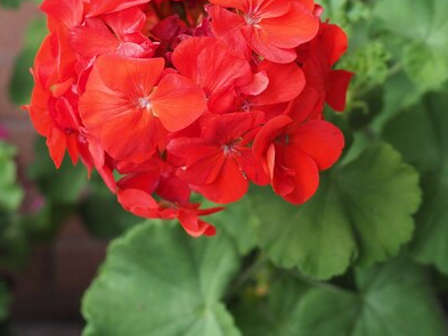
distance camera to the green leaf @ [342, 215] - 430 millimeters.
